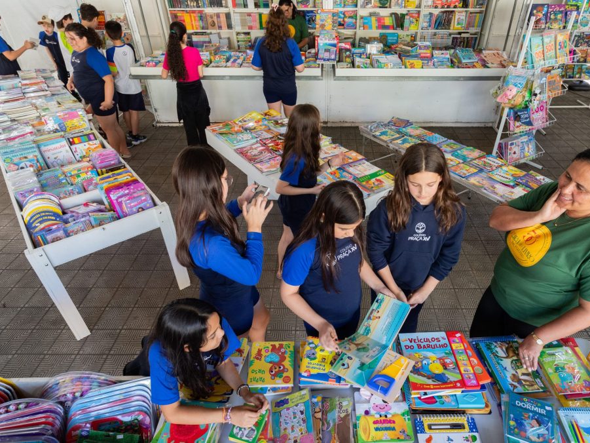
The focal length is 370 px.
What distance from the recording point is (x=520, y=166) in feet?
16.7

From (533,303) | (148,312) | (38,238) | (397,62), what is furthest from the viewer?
(397,62)

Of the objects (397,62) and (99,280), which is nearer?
(99,280)

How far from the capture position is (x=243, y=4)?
649 centimetres

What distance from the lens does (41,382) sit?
175cm

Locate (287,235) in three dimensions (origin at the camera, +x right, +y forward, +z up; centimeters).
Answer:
(-5, 324, -12)

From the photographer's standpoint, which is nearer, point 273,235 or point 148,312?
point 148,312

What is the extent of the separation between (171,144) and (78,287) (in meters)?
3.00

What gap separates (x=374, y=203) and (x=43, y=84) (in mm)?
4640

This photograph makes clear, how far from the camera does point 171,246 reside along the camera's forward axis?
10.6ft

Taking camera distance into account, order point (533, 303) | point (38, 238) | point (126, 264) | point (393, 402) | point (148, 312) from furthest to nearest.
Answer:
point (126, 264) → point (148, 312) → point (38, 238) → point (533, 303) → point (393, 402)

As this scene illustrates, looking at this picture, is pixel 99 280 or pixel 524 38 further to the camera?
pixel 524 38

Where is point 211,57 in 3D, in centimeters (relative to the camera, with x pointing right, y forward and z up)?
(-129, 600, 257)

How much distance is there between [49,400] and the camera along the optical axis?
5.21ft

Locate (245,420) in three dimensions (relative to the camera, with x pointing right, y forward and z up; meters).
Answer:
(-0.17, 1.37, -0.72)

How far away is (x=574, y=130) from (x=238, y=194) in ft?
18.4

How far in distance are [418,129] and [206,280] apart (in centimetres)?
326

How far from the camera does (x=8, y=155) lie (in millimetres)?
3444

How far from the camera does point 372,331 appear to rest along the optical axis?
159 cm

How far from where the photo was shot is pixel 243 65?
581 centimetres

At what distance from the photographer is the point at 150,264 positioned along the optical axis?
149 inches

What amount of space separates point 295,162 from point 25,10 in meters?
6.98

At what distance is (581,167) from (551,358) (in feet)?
2.66
